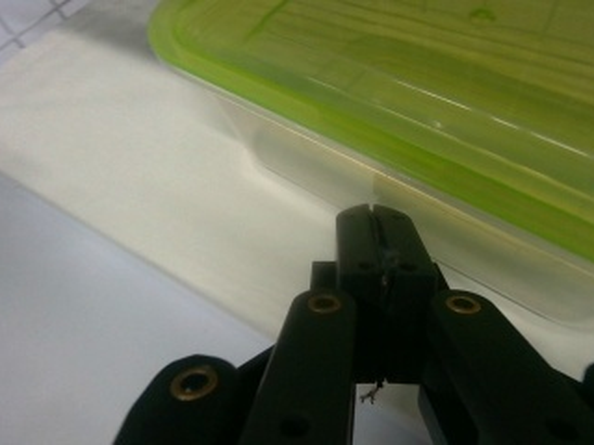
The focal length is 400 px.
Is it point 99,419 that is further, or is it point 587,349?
point 99,419

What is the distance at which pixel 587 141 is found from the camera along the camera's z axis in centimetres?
14.7

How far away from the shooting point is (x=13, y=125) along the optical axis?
174 mm

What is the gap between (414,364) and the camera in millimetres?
78

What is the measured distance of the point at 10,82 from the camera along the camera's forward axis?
0.189 metres

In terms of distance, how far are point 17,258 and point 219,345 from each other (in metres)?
0.086

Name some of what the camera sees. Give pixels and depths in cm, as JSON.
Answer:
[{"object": "green lid", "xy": [496, 102], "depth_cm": 15.7}]

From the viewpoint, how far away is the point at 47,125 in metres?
0.171

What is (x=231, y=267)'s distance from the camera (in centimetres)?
12.4

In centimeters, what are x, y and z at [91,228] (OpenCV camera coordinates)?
(-7.0, 0.2, 14.3)

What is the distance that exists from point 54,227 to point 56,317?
0.126ft

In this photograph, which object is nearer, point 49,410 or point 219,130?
point 49,410

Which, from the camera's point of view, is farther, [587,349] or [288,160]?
[288,160]

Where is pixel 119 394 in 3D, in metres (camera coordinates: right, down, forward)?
(-0.052, 0.050, 0.122)

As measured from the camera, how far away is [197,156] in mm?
150

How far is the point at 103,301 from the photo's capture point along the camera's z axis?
5.50 inches

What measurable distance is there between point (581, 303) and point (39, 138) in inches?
7.54

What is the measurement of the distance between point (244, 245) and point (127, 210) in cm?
4.5
